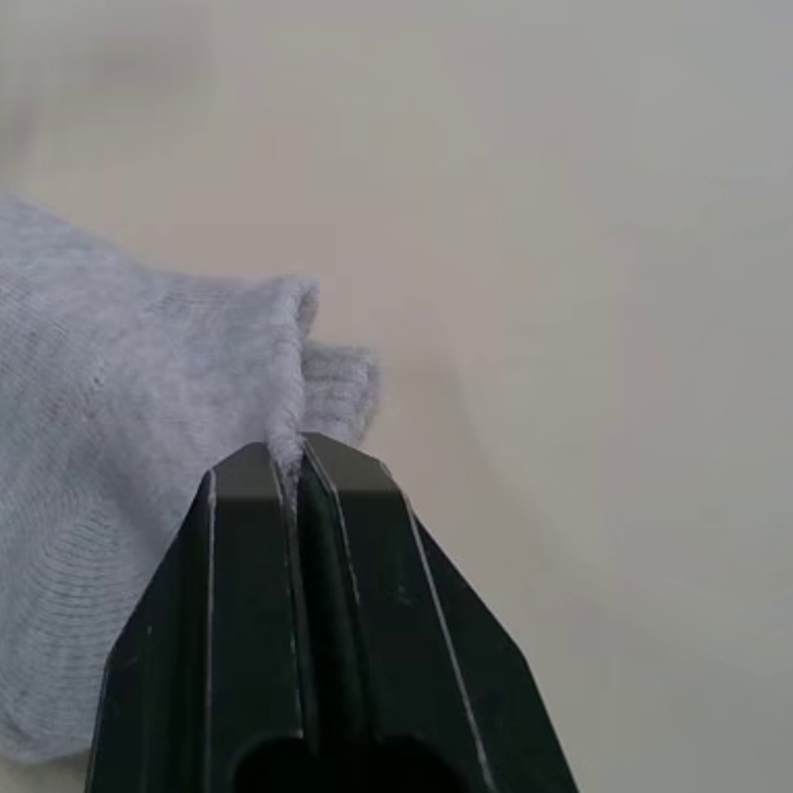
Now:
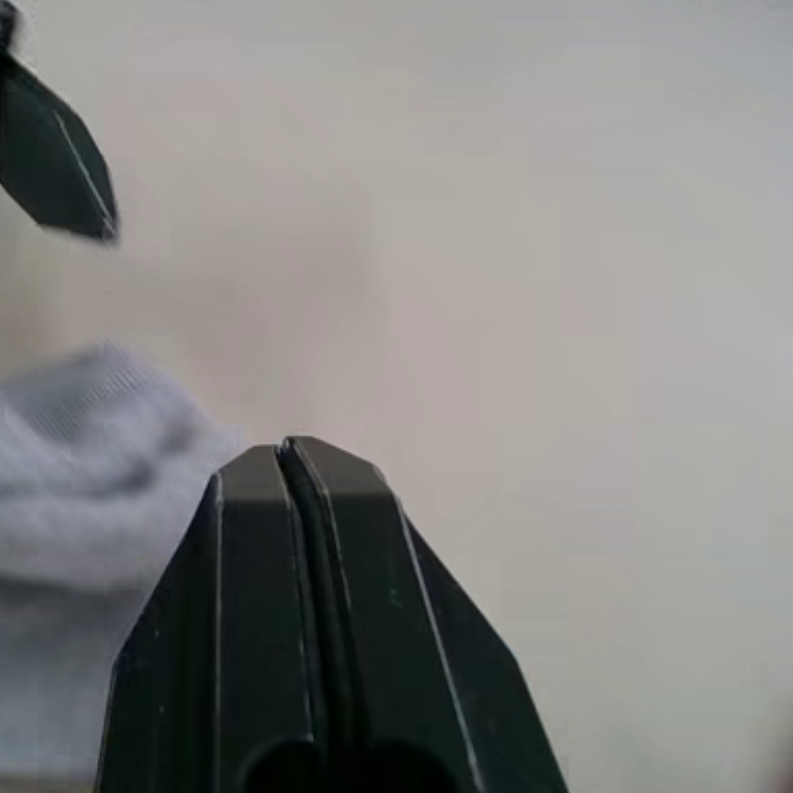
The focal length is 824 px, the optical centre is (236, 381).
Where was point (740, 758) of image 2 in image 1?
out of view
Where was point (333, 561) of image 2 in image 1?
on the gripper
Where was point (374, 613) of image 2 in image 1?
on the gripper
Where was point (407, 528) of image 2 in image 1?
on the gripper
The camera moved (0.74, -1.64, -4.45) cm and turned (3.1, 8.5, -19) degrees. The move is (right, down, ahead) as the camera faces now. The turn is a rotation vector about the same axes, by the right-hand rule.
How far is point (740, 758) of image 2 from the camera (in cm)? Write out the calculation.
Same point in image 1: out of view, so can't triangulate
Estimated depth: about 16.6 cm
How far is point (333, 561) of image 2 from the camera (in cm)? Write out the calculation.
Same point in image 1: it moves with the camera, so can't triangulate
Estimated depth: about 6.7 cm
